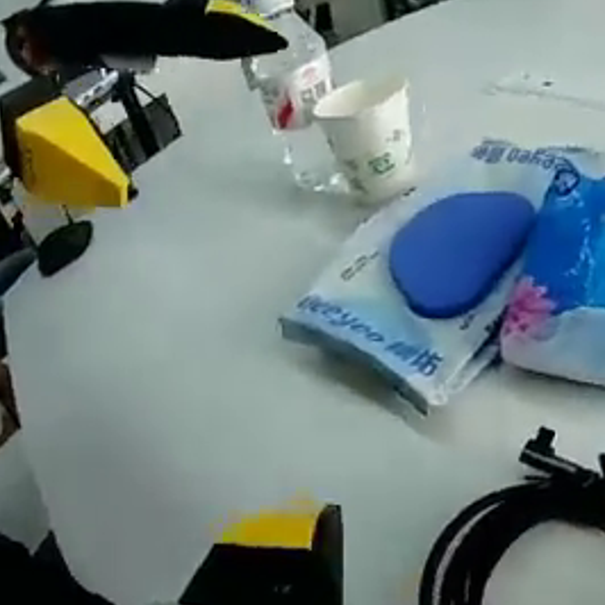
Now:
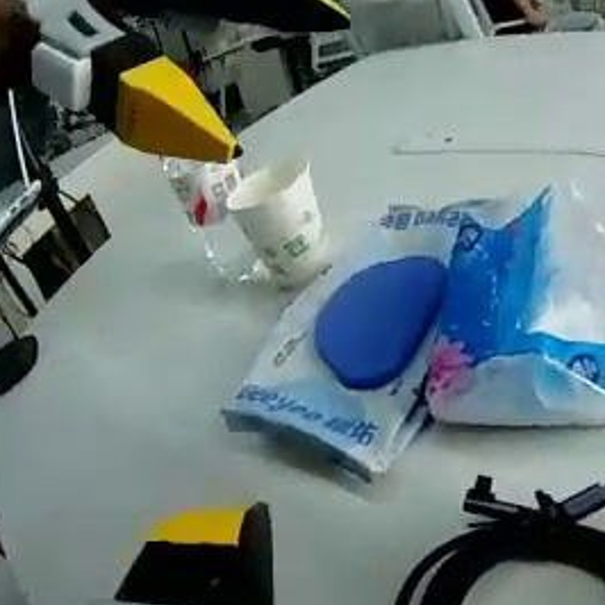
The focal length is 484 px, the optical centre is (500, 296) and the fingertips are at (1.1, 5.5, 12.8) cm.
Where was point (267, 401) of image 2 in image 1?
[329, 314]
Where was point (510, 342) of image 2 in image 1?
[600, 294]
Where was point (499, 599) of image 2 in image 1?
[537, 559]
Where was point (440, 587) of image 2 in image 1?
[478, 539]
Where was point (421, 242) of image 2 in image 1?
[513, 179]
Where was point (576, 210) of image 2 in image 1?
out of view
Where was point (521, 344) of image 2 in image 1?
out of view
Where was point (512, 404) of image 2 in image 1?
[588, 359]
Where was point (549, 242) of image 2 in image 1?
out of view
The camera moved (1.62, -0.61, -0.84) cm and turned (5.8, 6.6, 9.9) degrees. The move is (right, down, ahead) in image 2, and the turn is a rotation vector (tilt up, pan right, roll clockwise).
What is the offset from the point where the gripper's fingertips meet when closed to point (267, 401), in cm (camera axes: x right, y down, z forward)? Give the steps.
In image 1: (329, 314)
Lens distortion: too large to triangulate
Depth ~ 24.3 cm
Right of the camera ~ -13.0 cm
Down from the camera ~ 5.8 cm
Offset = (right, down, depth) - fingertips = (-13.0, 5.8, 24.3) - (1.1, 5.5, 12.8) = (-14.1, 0.3, 11.5) cm
Between the fingers? no
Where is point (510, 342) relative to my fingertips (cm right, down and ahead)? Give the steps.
In image 1: (600, 294)
Lens distortion: small
Without the rotation = (600, 294) rotated by (-5.8, -6.6, -9.9) degrees = (546, 330)
Shift in x = 546 - 510 = 36 px
Pixels from centre = 546 - 500 = 46 px
Depth = (focal length * move right - pixels from centre * move ahead) / shift = (484 * 1.62 - 46 * (-0.84)) / 36 = (784.08 - (-38.64)) / 36 = 822.72 / 36 = 22.9 cm
Right of the camera = (x - centre x) * depth / focal length = (510 - 500) * 22.9 / 484 = 0.5 cm
Down from the camera = (y - centre y) * depth / focal length = (342 - 296) * 22.9 / 484 = 2.2 cm
Offset = (right, down, depth) - fingertips = (0.5, 2.2, 22.9) - (1.1, 5.5, 12.8) = (-0.6, -3.3, 10.1) cm
Between the fingers? no
